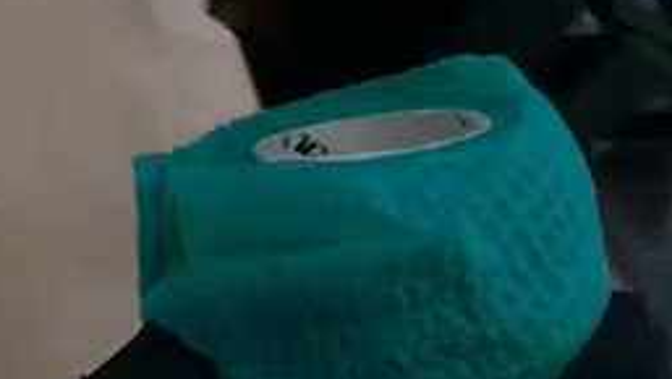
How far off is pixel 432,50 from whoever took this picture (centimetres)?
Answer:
14.0 centimetres.
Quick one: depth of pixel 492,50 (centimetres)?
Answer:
13.8 centimetres.
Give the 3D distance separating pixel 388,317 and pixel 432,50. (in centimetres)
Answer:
7.1 centimetres.
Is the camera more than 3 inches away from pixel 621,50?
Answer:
Yes.
